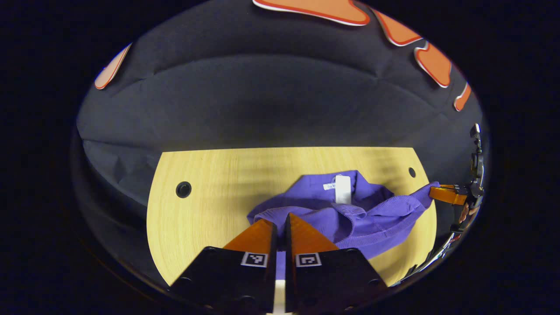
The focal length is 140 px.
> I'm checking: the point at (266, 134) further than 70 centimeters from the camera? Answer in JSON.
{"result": false}
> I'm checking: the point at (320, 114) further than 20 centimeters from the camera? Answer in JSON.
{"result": true}
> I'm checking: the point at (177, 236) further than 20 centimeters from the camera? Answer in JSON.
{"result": true}
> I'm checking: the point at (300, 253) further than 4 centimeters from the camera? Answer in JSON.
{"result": true}
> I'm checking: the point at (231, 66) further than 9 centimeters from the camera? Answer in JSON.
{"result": true}
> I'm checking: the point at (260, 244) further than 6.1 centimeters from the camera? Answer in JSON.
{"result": true}
